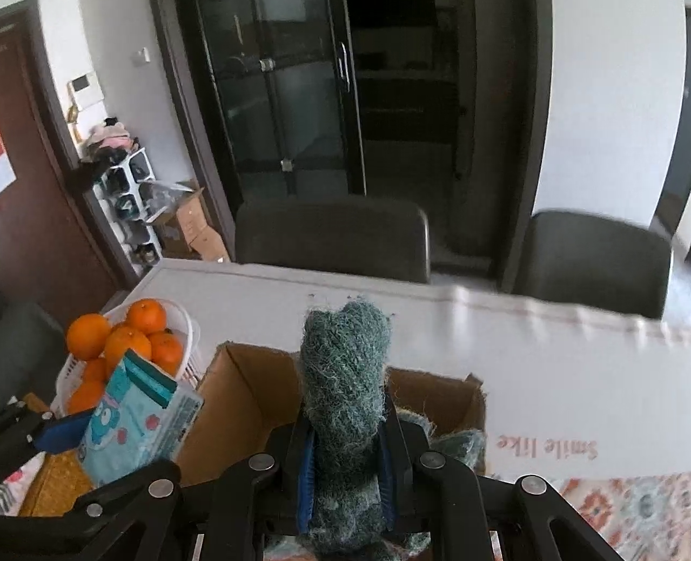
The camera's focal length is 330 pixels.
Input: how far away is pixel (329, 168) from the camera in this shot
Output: approx. 145.4 cm
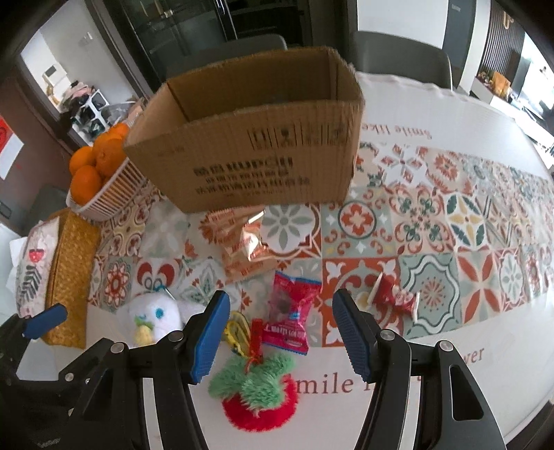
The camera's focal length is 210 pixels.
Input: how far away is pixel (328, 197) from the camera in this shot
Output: approx. 24.9 cm
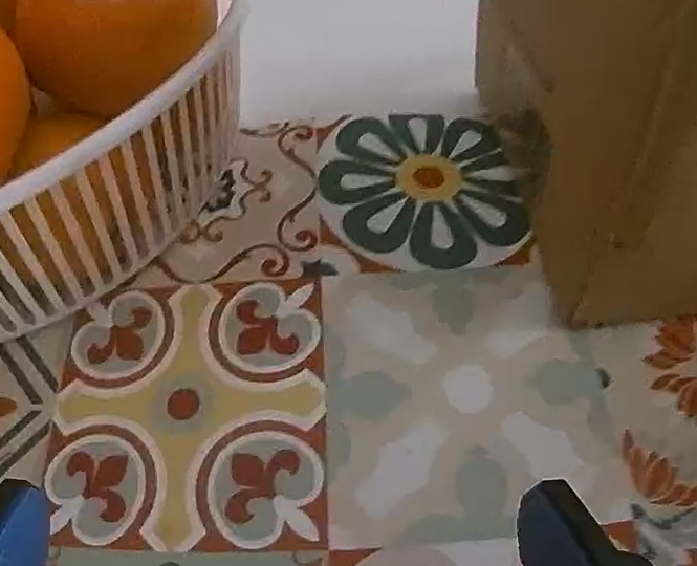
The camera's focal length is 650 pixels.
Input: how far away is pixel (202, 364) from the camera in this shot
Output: approx. 21.1 cm
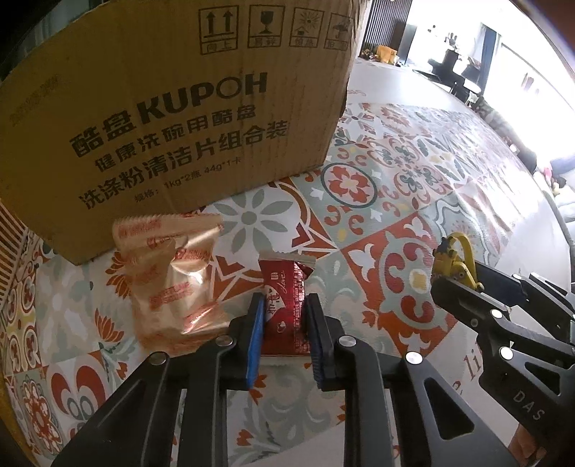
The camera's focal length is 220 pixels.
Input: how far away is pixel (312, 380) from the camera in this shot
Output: approx. 10.8 cm
